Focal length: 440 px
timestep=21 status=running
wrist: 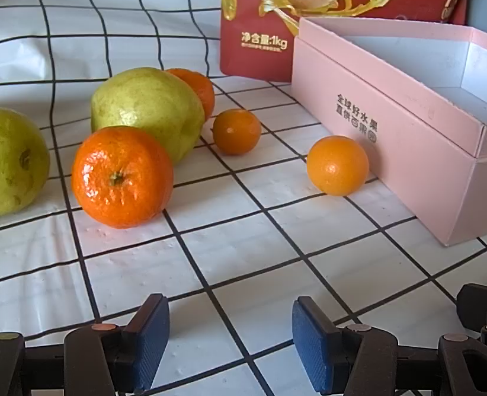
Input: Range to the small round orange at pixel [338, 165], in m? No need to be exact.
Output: 0.23 meters
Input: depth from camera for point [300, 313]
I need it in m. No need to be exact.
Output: 0.13 meters
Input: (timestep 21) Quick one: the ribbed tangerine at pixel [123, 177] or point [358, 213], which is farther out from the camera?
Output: point [358, 213]
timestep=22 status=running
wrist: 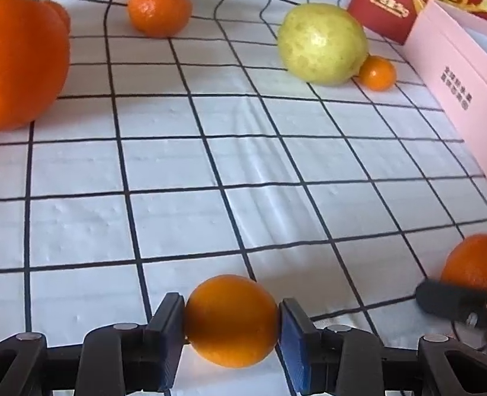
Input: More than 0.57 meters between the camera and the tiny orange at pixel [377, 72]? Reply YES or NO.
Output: NO
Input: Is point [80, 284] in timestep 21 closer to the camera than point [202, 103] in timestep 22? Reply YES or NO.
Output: YES
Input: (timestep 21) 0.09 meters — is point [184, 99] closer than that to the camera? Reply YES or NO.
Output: NO
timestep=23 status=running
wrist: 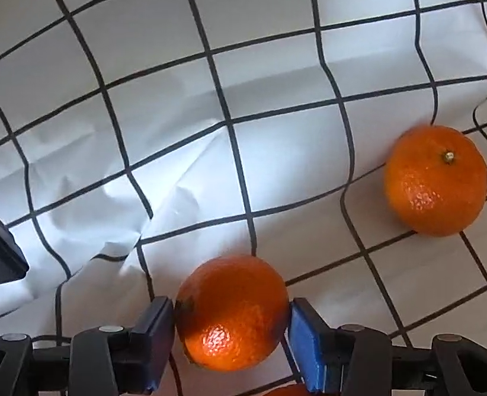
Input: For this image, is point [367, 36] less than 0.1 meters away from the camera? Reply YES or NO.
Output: NO
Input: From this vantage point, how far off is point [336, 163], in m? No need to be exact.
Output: 0.18 meters
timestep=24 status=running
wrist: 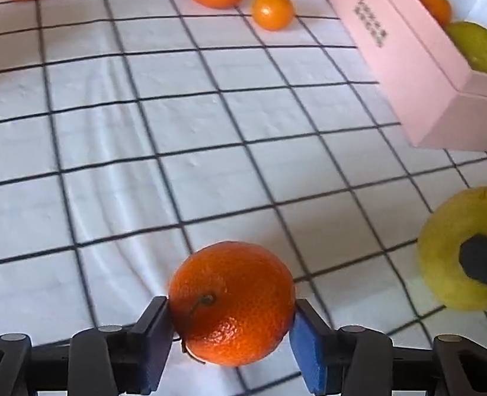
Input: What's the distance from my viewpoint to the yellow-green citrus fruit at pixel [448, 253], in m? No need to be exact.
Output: 0.18 meters
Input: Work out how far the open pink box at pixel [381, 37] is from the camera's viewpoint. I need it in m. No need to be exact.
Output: 0.29 meters
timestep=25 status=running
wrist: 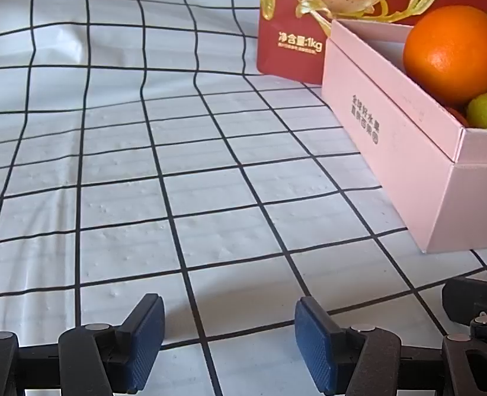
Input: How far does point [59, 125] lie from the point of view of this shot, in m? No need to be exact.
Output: 0.31 meters
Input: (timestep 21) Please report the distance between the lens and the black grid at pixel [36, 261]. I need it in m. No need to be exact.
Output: 0.19 meters
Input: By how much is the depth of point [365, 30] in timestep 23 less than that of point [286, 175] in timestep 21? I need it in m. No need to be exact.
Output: 0.08 meters
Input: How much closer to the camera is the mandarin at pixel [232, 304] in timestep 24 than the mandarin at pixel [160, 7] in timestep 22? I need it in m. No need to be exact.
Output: 0.16 meters
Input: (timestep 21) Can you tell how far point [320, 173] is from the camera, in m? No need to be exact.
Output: 0.23 meters
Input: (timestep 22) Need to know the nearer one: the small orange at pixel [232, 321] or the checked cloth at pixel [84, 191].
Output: the small orange
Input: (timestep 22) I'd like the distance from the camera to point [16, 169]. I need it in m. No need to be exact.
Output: 0.20 meters
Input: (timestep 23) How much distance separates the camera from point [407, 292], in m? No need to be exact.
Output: 0.18 meters
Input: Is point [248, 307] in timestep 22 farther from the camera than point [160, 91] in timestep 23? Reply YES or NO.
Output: NO
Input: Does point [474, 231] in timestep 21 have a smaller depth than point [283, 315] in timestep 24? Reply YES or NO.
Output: NO
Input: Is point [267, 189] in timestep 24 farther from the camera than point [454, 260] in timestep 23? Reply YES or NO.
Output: YES
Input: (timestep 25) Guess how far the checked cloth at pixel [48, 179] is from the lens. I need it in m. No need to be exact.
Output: 0.25 meters
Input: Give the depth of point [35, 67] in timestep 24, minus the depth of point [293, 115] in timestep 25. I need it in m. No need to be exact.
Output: -0.11 meters
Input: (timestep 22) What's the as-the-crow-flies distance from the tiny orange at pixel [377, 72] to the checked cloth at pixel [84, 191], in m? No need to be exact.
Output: 0.24 meters
